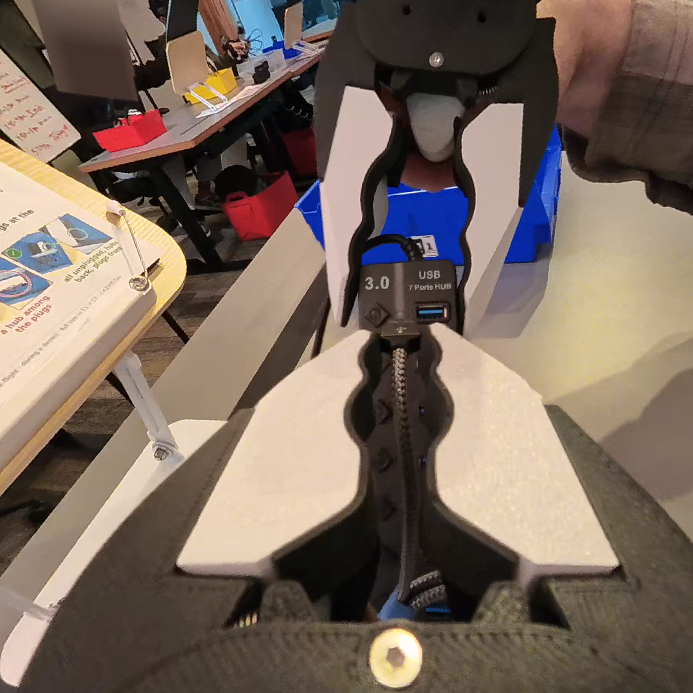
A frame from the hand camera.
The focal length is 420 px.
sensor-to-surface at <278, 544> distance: 6.6 centimetres
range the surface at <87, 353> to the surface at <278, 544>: 24.0 centimetres
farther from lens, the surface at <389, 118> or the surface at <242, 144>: the surface at <242, 144>
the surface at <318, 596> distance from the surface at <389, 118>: 17.9 centimetres
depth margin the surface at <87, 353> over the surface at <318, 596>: 19.1 centimetres
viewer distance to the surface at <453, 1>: 17.0 centimetres
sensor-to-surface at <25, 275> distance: 28.6 centimetres
